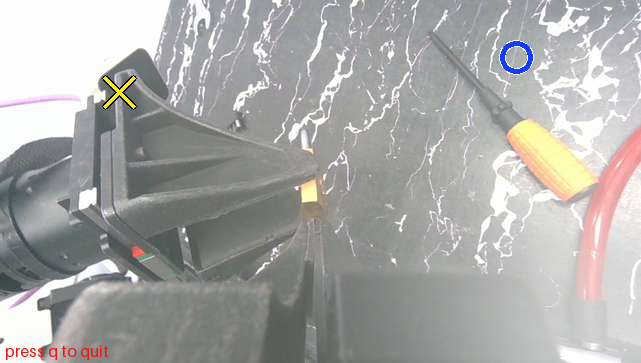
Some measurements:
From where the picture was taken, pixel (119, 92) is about 6in away.
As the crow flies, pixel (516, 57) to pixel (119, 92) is 11in.
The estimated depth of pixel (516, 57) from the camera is 10in.
